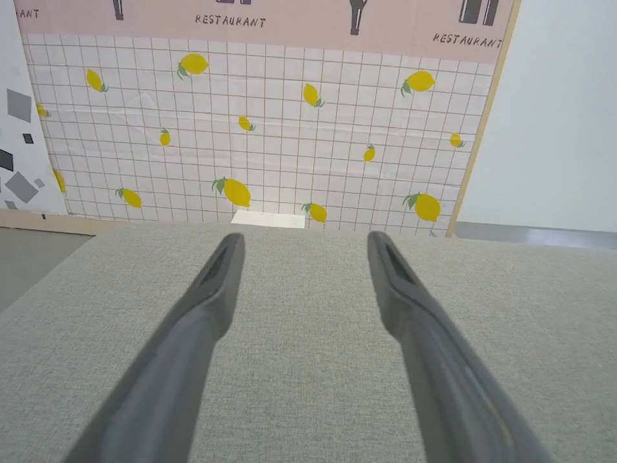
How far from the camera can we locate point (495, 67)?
2.559 ft

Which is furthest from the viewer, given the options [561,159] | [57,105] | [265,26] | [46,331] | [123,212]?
[561,159]

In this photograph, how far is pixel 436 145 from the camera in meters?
0.877

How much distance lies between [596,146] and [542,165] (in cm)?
18.0

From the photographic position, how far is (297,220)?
3.159 feet

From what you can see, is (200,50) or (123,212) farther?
(123,212)

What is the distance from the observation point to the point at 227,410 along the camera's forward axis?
0.217m

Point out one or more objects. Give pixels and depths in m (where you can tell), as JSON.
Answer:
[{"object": "plain white wall", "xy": [590, 115], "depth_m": 0.999}, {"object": "white box", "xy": [268, 218]}, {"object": "grey cloth-covered table", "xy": [301, 373], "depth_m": 0.245}, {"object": "gridded lemon-print panel", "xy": [268, 129], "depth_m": 0.857}]

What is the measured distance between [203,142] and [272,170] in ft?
0.693

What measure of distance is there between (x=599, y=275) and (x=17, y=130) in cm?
135.3

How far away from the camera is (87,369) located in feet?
0.780

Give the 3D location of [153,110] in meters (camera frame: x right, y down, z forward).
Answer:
(-0.428, -0.334, 0.830)

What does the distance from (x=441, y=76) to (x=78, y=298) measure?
2.891ft

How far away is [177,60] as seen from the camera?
76.8 centimetres

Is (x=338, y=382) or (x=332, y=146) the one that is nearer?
(x=338, y=382)

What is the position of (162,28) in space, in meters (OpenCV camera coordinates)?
(-0.362, -0.503, 0.732)

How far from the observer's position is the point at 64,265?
37.6 centimetres

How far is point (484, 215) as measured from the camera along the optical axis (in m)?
1.176
